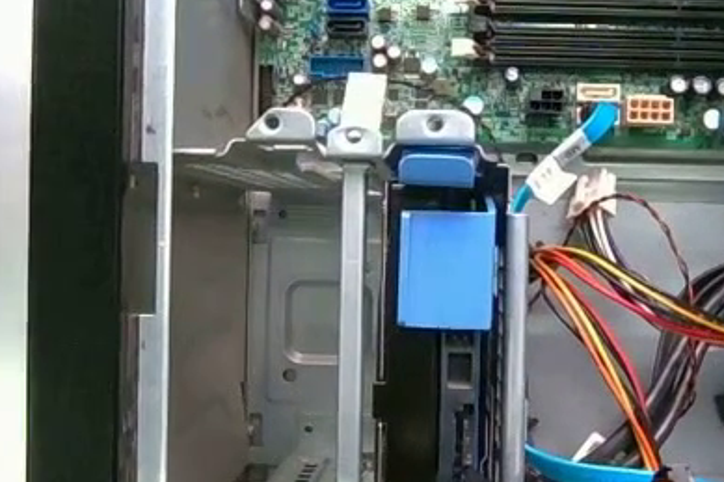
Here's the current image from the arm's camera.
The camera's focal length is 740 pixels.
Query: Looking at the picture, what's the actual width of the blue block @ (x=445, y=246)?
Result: 2.1 cm
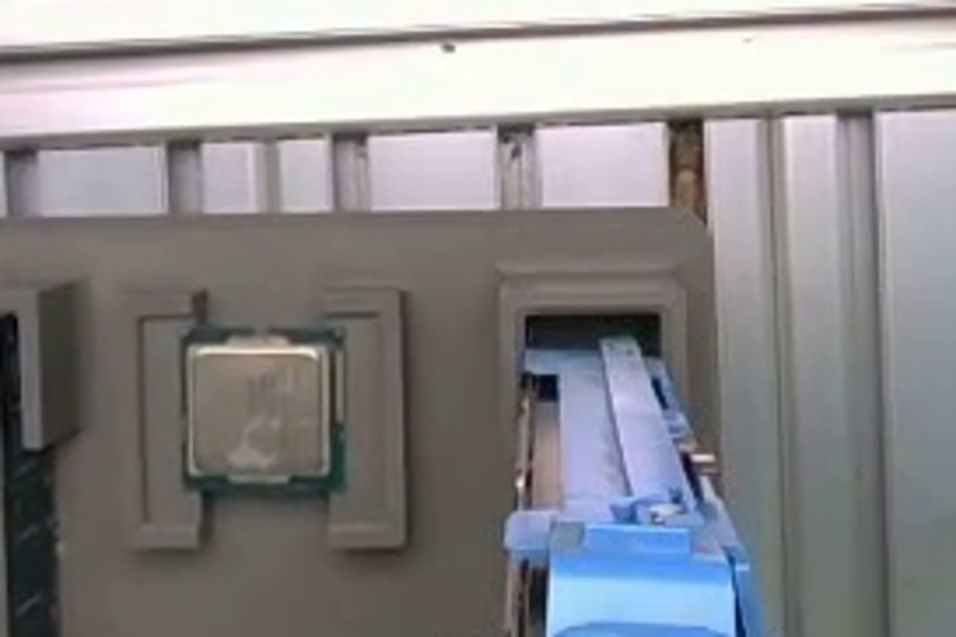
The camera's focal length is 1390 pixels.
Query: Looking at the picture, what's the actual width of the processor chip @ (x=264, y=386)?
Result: 3.3 cm
